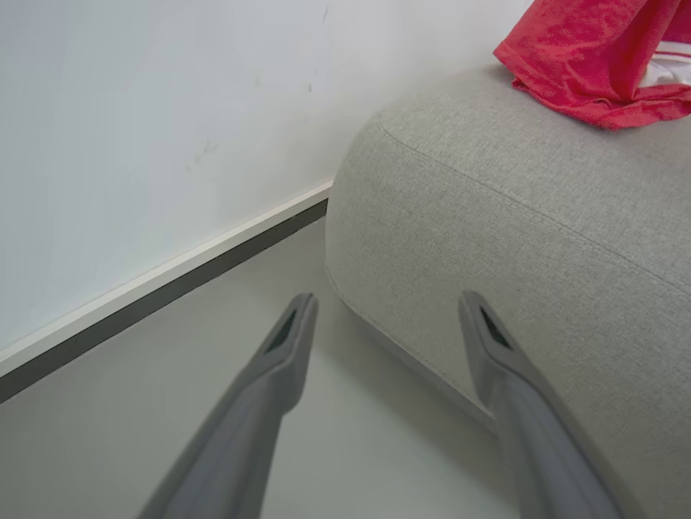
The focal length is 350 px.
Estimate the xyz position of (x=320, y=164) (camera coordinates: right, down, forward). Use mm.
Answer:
(-45, -176, 671)

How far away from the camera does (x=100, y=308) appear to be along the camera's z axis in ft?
1.581

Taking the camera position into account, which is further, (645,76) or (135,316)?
(135,316)

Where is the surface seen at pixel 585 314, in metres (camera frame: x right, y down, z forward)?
(0.177, 0.041, 0.241)

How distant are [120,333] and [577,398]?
0.583m

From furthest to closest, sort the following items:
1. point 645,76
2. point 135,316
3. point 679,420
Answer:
point 135,316, point 645,76, point 679,420

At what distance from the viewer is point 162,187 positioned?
1.543ft

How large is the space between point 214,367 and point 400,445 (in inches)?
10.87

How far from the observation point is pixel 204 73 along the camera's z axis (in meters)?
0.433

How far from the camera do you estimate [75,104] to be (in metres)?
0.360

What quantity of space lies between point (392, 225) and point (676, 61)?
31.3 cm

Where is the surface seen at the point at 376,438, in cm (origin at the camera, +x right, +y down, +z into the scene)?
(4.0, 23.2, 44.2)

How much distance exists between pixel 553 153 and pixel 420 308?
184 mm

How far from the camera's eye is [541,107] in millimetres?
321

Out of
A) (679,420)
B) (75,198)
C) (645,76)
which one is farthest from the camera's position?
(75,198)

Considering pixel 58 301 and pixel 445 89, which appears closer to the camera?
pixel 445 89

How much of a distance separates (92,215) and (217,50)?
239mm

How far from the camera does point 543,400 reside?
0.064 m

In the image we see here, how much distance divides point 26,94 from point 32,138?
4.0cm

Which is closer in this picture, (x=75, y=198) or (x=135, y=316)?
(x=75, y=198)

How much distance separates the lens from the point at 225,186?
0.542 m

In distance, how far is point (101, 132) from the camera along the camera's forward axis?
0.389m

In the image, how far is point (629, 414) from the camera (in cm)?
24.0
